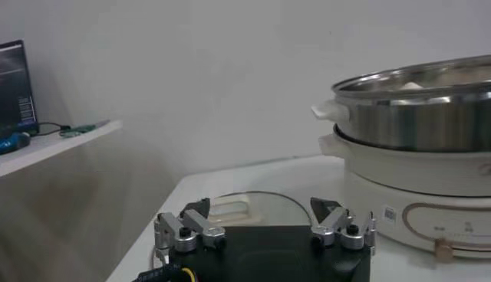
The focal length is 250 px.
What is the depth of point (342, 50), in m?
0.648
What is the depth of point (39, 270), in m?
0.958
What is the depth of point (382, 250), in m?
0.350
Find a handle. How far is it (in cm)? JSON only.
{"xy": [330, 111], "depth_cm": 37.4}
